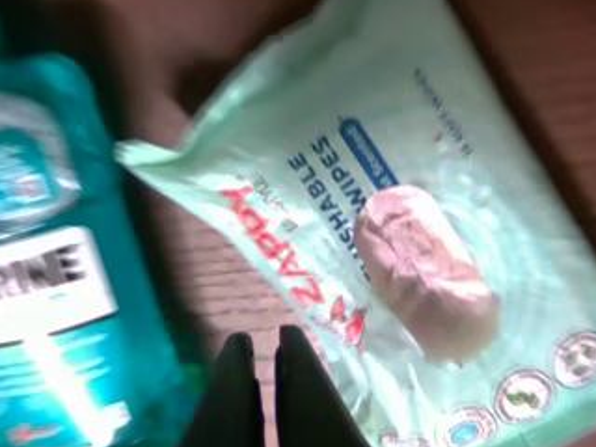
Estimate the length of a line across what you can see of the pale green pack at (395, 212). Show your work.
Physical size ≈ 13.6 cm
Edges: (265, 44), (572, 441)
Apparent size = √((572 - 265)² + (441 - 44)²) = 502 px
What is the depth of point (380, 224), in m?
0.150
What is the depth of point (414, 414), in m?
0.161
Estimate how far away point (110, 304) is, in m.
0.149
